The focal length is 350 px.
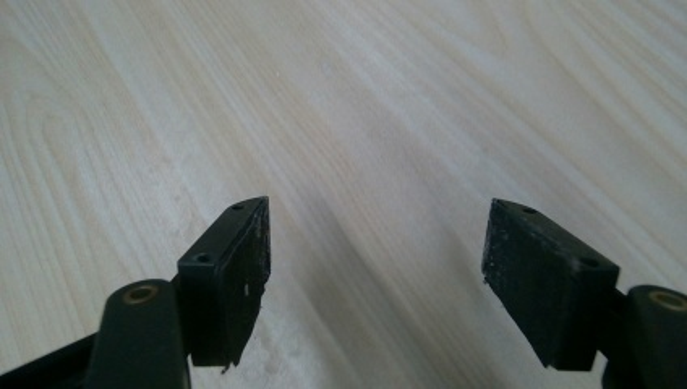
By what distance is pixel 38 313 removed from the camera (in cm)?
12.9

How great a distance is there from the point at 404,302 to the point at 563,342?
0.181 ft

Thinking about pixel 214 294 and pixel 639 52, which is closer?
pixel 214 294

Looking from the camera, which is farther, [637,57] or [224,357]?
[637,57]

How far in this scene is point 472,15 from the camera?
14.1cm

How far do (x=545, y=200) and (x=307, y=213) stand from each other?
84 millimetres

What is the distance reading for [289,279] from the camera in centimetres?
12.3

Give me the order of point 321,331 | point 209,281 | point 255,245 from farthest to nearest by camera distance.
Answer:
point 321,331, point 255,245, point 209,281

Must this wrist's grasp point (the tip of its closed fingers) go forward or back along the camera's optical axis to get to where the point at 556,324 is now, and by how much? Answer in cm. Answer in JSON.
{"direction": "back", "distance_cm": 4.3}

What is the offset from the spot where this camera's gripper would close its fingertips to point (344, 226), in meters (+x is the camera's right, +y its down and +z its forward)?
(-0.008, 0.003, 0.014)

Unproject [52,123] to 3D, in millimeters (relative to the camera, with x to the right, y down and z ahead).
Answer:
(-123, -30, 148)

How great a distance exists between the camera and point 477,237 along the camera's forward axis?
0.12m

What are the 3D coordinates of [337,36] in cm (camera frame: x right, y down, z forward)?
(-0.2, -6.6, 14.5)

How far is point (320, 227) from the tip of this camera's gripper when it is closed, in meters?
0.02

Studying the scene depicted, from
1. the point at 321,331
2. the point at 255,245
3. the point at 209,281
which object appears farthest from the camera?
the point at 321,331

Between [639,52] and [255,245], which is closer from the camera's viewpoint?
[255,245]

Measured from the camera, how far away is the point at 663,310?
5.9 cm

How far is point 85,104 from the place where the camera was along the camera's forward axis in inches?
5.86

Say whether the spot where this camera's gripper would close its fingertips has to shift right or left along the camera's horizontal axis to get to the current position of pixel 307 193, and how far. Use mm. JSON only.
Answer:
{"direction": "left", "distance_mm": 22}

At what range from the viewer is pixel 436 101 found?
0.440 feet

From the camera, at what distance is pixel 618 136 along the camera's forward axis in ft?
0.41

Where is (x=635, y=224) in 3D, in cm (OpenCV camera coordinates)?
(9.8, 1.0, 11.7)

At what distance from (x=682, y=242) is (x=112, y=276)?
0.20 metres

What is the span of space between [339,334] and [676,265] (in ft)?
0.37

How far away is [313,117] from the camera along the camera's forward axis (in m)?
0.14

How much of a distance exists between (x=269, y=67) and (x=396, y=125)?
0.06 metres

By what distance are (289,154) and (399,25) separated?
0.07 m
